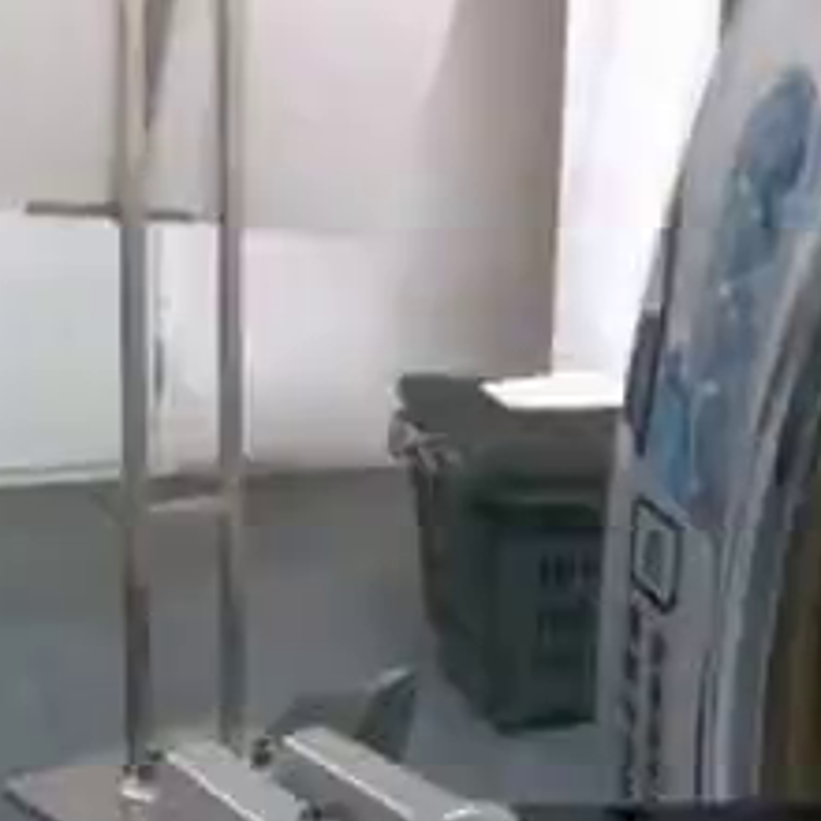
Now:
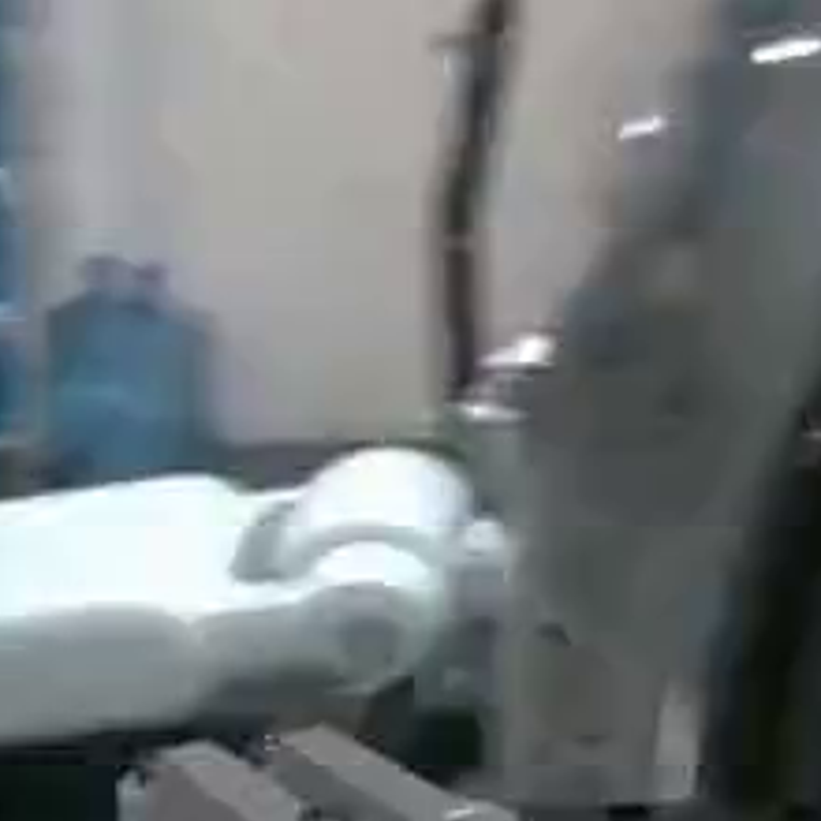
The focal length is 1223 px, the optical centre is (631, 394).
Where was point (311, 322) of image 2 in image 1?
out of view
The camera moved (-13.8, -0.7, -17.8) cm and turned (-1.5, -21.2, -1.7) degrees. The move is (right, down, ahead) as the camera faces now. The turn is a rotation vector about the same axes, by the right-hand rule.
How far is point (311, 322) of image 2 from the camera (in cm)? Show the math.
In image 1: out of view, so can't triangulate
Estimated depth ≈ 304.4 cm
